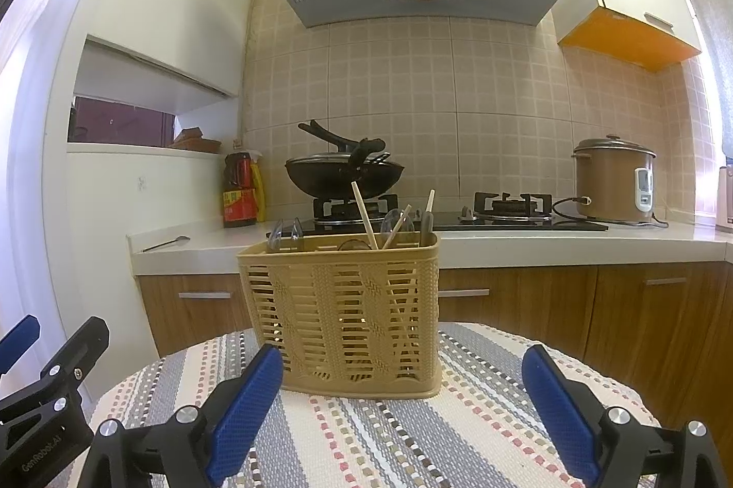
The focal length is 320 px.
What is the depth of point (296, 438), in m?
0.226
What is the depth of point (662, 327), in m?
0.551
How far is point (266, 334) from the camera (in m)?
0.281
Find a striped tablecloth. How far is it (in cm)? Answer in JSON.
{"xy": [406, 472], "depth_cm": 19.4}
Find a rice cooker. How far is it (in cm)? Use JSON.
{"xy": [612, 184], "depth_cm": 72.5}
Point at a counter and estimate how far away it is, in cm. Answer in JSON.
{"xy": [510, 245], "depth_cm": 49.8}
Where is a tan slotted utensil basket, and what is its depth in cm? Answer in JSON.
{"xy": [345, 312], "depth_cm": 26.1}
